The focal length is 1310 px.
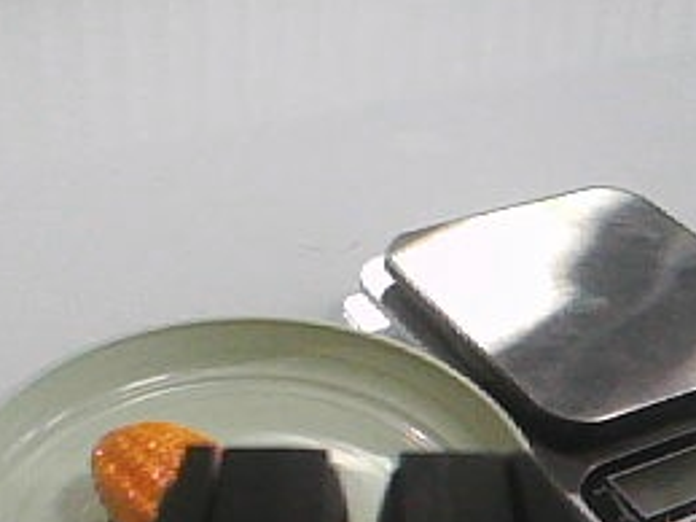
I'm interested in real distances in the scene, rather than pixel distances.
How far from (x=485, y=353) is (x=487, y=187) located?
0.210 m

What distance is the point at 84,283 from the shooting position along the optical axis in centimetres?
59.3

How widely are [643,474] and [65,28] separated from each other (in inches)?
20.77

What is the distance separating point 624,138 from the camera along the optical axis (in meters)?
0.744

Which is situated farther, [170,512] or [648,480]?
[648,480]

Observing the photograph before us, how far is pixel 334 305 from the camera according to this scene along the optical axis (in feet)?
1.920

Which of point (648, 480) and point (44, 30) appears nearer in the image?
point (648, 480)

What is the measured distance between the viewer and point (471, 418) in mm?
481

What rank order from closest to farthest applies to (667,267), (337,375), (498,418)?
1. (498,418)
2. (337,375)
3. (667,267)

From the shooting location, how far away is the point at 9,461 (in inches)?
18.05

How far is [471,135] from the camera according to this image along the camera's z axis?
2.423 ft

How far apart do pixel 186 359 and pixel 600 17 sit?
49.7 centimetres

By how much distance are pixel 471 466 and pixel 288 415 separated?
39.5 cm

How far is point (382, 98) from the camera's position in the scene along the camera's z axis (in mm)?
775

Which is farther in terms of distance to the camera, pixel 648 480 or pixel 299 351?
pixel 299 351

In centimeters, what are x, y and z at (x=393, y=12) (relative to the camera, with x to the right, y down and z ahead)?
(3.1, -16.9, 89.3)

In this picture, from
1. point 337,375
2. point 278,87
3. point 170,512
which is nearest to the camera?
point 170,512

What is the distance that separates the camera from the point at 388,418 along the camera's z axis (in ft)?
1.643

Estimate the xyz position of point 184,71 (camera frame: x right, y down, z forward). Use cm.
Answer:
(-9.9, -11.5, 79.6)

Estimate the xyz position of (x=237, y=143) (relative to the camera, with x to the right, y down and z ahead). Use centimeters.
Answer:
(-6.0, -6.4, 71.7)

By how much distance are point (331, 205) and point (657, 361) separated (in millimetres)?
220

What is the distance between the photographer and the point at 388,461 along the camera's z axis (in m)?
0.485

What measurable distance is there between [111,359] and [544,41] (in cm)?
45.5
